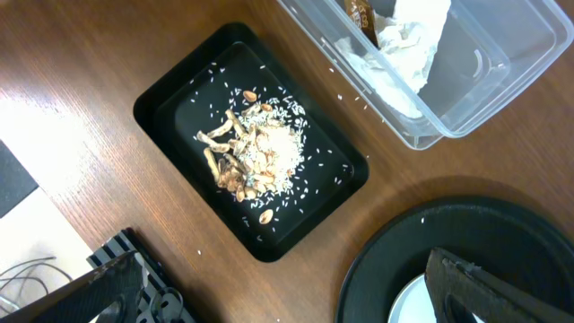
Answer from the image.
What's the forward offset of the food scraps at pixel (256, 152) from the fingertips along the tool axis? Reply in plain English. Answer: I'd say 298 millimetres.
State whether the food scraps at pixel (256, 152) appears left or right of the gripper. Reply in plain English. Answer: Pretty sure it's left.
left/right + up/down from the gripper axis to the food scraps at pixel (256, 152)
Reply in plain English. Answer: It's 44 millimetres to the left and 94 millimetres down in the gripper's frame.
